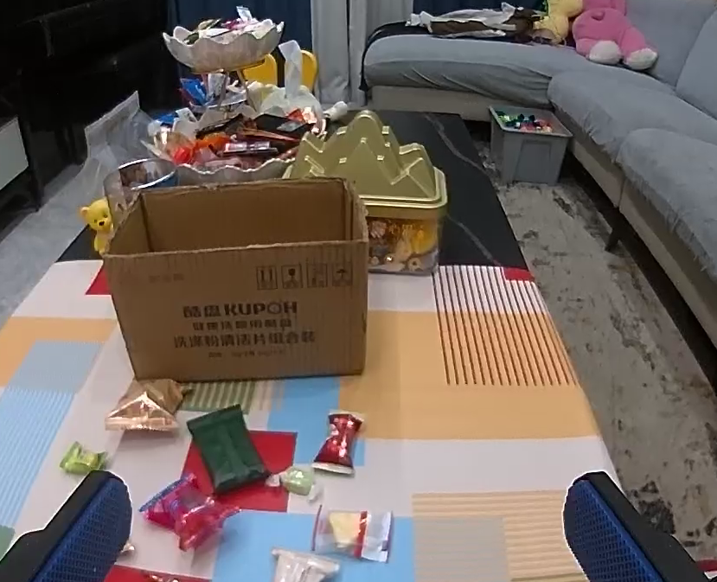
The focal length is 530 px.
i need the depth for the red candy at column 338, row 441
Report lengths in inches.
Close to 17.2 inches.
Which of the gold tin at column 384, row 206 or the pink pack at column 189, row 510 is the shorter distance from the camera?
The pink pack, it seems.
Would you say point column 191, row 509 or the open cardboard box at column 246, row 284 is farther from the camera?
The open cardboard box at column 246, row 284, it's more distant.
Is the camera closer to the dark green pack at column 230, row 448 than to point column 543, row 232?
yes
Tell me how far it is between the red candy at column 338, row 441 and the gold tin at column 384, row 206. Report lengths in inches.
Close to 11.6 inches.
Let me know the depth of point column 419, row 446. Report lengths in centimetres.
Approximately 45.7 centimetres.
